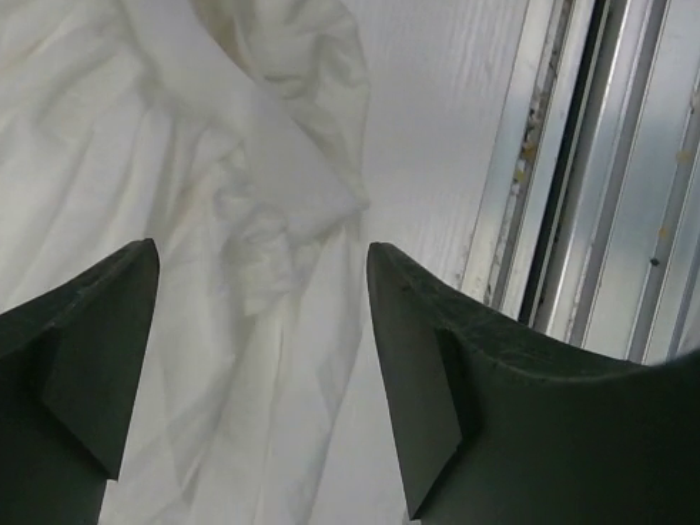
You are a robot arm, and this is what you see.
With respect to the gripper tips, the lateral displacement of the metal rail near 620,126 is 16cm to the right.
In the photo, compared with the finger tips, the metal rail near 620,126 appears higher.
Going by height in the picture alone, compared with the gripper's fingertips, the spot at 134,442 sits lower.
